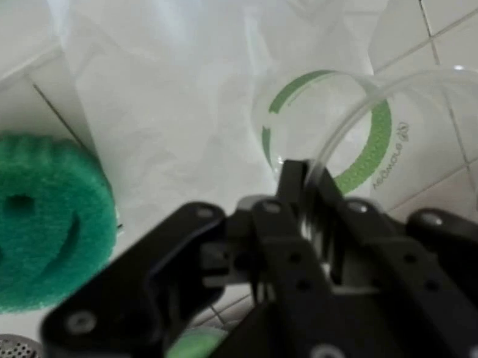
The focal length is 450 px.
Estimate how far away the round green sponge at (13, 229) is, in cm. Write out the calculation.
Real span ≈ 10.0 cm
Edge pixels: (3, 133), (23, 311)
Span in pixels = √((23 - 3)² + (311 - 133)²) = 179 px
Distance from the camera = focal length × real span / span in pixels = 450 × 10.0 / 179 = 25.1 cm
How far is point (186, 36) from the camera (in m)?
0.250
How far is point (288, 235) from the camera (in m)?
0.108
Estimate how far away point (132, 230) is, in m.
0.294
